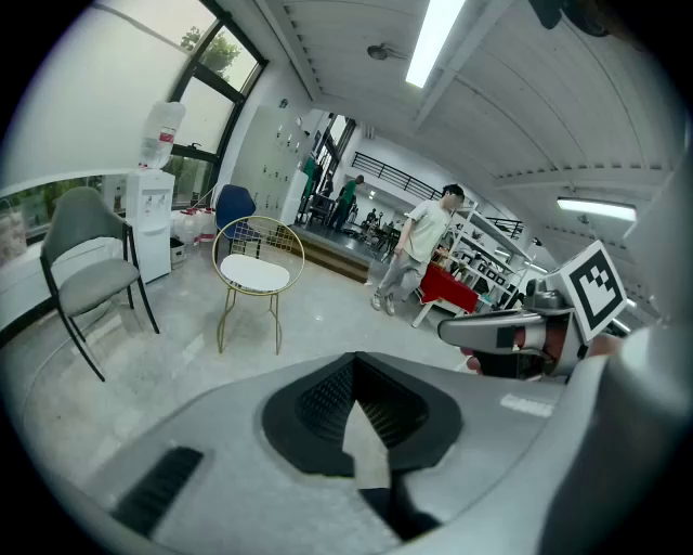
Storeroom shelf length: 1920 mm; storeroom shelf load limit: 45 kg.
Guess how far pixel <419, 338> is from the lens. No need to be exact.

Approx. 1.8 meters

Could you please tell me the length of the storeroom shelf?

1920 mm

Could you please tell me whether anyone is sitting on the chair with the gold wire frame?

No, nobody is sitting on that chair.

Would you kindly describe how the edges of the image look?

Dark and curved, with fisheye distortion.

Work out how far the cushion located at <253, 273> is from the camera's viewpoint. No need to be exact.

Approx. 0.9 meters

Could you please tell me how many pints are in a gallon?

8 pints

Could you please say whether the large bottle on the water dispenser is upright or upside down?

The bottle is upside down on top of the dispenser.

